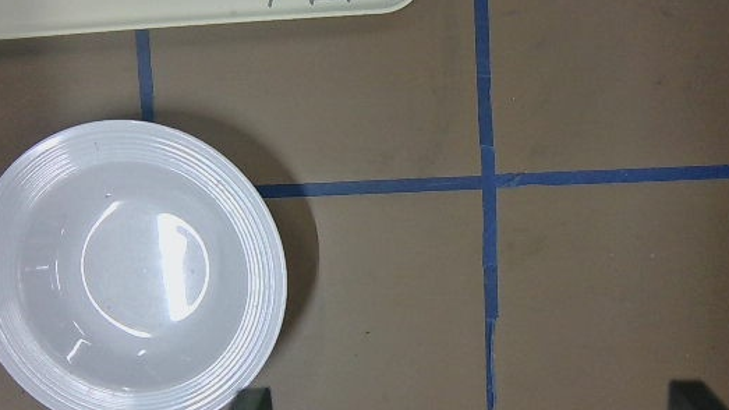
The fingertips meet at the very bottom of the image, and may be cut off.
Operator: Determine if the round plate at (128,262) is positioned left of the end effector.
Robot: Yes.
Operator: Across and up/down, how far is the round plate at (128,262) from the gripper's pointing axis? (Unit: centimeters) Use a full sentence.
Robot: The alignment correction needed for the round plate at (128,262) in the gripper's frame is 22.6cm left and 5.0cm down.
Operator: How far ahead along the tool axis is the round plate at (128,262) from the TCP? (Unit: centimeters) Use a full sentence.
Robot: For the fingertips to be even with the round plate at (128,262), the arm must advance 31.3cm.
